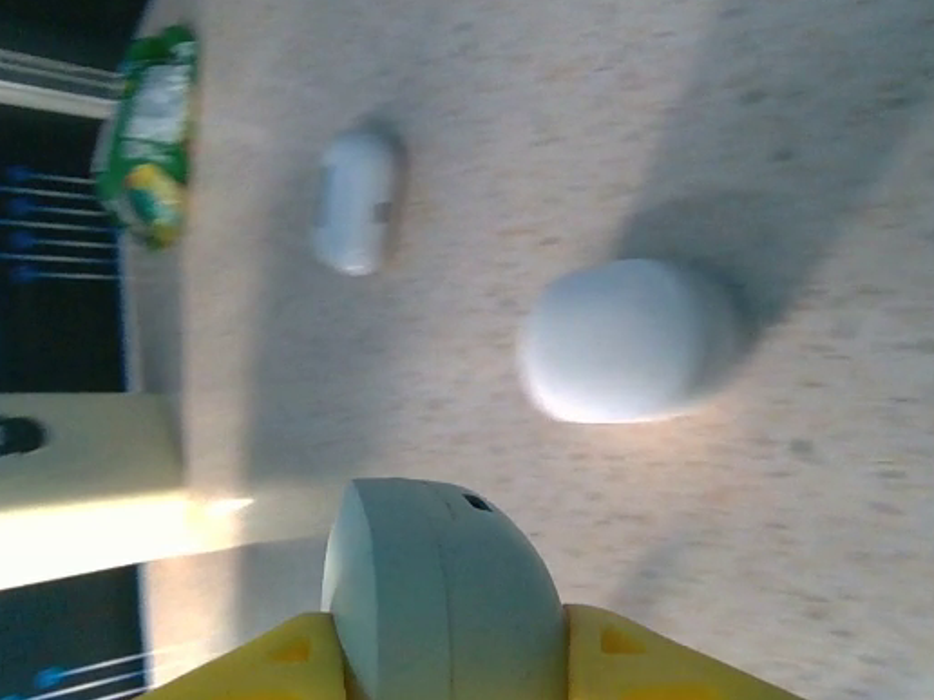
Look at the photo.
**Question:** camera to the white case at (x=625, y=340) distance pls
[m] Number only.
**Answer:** 0.170

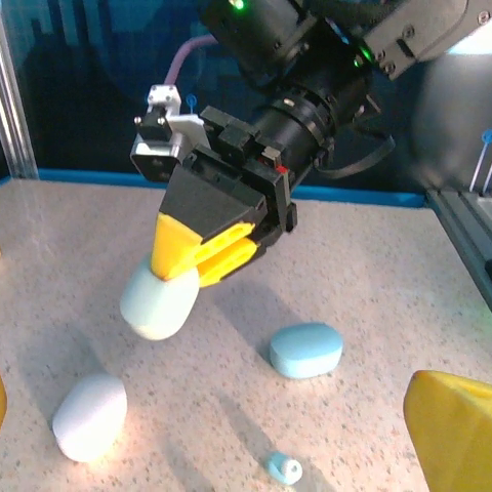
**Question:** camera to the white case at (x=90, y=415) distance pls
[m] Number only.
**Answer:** 0.267

